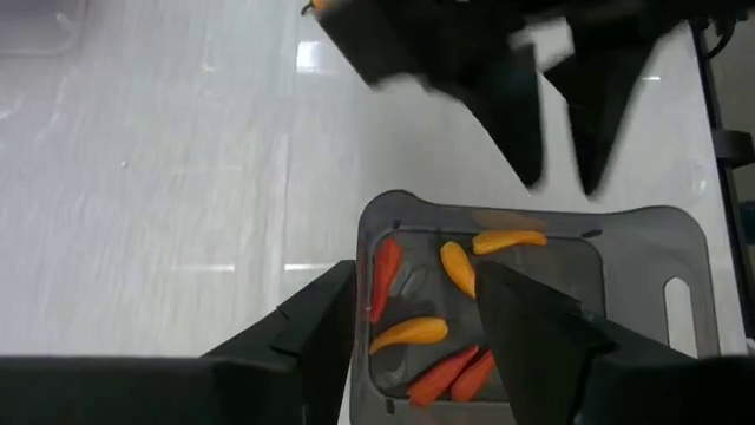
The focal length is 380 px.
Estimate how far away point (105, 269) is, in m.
0.268
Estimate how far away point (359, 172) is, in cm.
29.3
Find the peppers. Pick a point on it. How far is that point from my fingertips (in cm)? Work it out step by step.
Where the fingertips would meet: pixel (416, 283), depth ≈ 11.0 cm
Peppers: pixel (439, 331), depth ≈ 26.1 cm
Forward = object depth − fingertip depth = 26.1 − 11.0 = 15.1 cm
Right of the fingertips ≈ 3.0 cm
Down from the fingertips ≈ 5.9 cm
Distance = √(forward² + right² + down²) = √(15.1² + 3.0² + 5.9²) = 16.5 cm
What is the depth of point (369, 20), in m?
0.113
